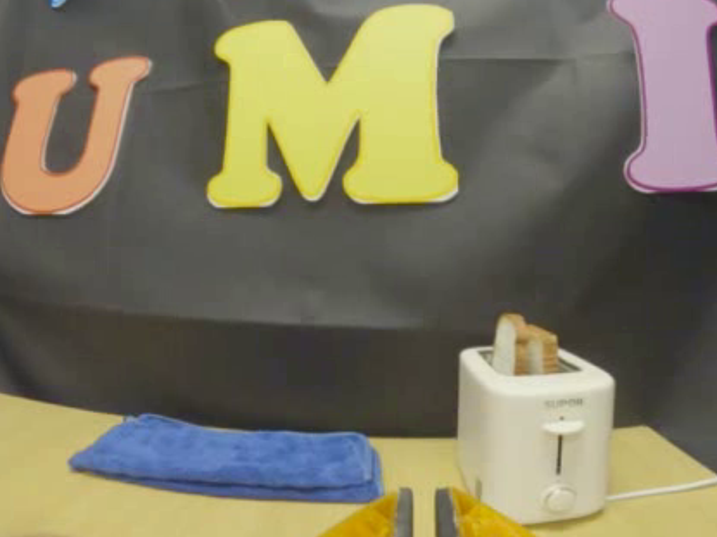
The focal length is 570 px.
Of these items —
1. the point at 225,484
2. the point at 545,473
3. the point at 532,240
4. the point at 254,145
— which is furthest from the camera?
the point at 254,145

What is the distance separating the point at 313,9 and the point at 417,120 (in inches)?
9.65

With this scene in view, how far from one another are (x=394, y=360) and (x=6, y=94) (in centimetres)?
89.1

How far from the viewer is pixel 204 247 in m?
0.742

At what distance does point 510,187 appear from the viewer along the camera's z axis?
626 millimetres

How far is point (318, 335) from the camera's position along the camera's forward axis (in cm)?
69.4

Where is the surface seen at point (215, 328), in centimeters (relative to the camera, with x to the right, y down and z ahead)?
(-18.9, 8.7, 72.8)

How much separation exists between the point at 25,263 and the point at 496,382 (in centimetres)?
76.7

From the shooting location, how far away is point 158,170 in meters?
0.773

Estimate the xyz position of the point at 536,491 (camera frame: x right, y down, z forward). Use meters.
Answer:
(0.147, 0.212, 0.429)

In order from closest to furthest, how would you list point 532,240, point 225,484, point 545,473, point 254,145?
point 545,473, point 225,484, point 532,240, point 254,145

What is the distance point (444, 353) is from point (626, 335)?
0.718 ft

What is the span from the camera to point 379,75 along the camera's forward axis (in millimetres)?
675

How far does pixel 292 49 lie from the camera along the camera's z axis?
0.714 meters

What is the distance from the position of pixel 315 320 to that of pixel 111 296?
32.0cm

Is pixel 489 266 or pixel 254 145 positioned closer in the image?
pixel 489 266

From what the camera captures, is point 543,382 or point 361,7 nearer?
point 543,382

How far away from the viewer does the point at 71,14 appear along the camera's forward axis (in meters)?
0.860

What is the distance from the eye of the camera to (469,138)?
642 millimetres

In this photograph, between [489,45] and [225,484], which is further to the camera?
[489,45]

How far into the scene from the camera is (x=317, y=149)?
0.699 m

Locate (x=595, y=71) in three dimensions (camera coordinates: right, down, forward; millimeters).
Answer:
(267, -261, 581)

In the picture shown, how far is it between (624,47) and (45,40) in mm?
966
